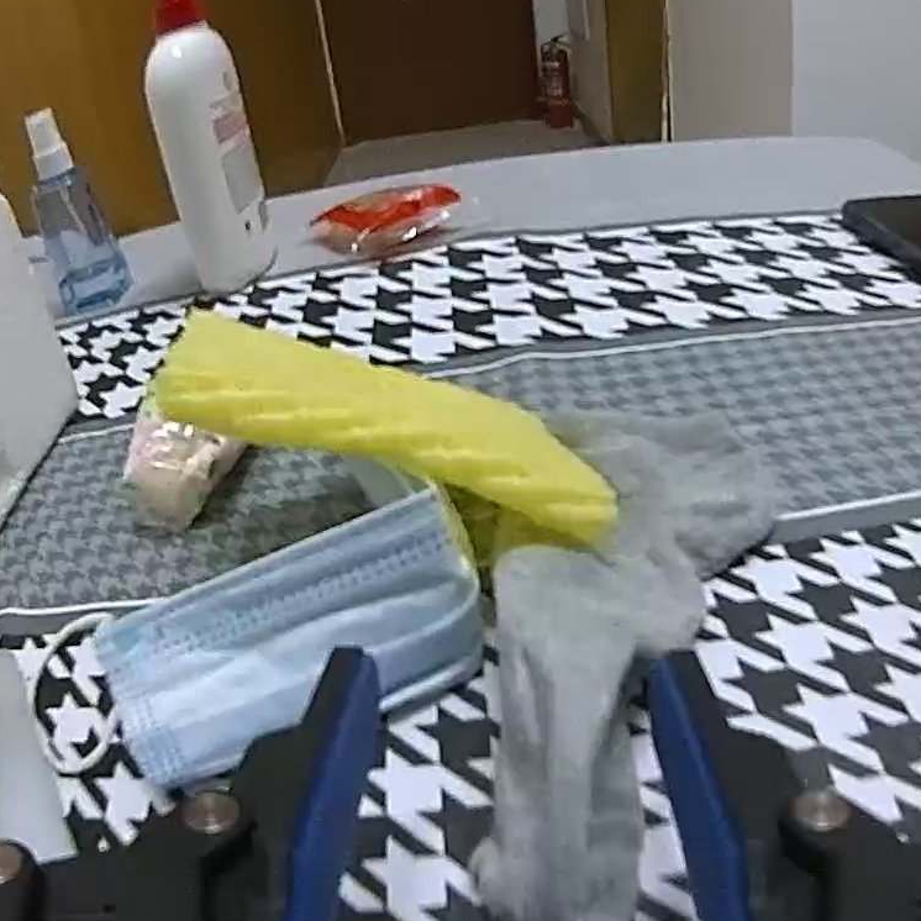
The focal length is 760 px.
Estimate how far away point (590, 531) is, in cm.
17.7
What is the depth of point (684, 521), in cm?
19.5
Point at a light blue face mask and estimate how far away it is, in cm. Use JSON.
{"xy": [290, 632], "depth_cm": 16.6}
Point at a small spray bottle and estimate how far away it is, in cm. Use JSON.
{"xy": [72, 237], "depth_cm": 38.4}
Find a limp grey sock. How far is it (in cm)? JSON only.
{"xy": [572, 717], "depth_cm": 13.4}
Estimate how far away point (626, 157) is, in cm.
49.4
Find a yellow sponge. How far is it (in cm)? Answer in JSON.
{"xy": [387, 422], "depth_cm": 16.4}
